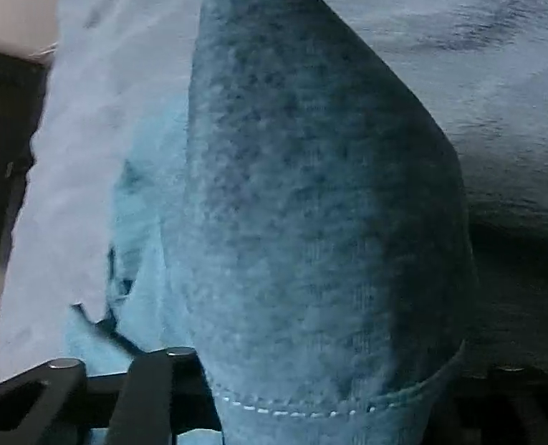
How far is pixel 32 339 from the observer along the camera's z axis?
710mm

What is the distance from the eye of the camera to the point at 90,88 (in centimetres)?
61.4

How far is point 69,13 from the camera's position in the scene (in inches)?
32.24

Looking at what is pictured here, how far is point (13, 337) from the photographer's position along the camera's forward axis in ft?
2.740

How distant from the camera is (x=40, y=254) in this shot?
738mm

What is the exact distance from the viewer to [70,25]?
81.2cm

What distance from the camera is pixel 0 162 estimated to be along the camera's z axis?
5.511 ft

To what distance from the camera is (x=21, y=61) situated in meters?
1.573
